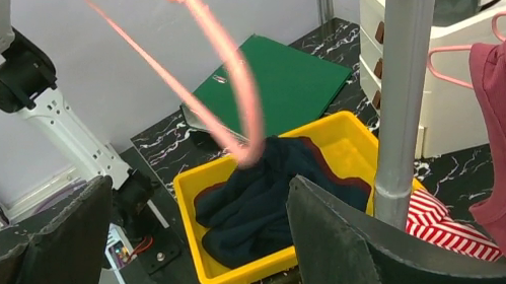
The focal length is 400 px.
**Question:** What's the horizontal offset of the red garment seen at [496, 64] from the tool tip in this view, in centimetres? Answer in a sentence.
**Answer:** Centering the tool tip on the red garment seen at [496, 64] calls for a sideways translation of 24.6 cm right.

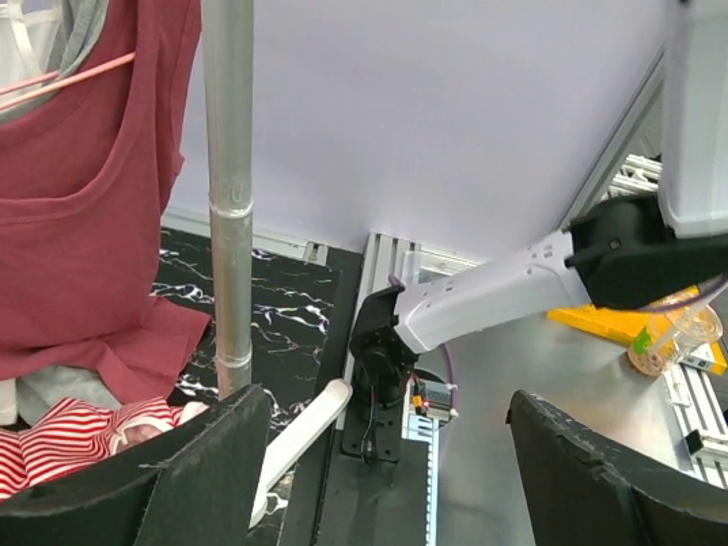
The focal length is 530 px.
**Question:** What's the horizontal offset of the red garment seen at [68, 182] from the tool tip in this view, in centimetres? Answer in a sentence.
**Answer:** Centering the tool tip on the red garment seen at [68, 182] calls for a sideways translation of 25.8 cm left.

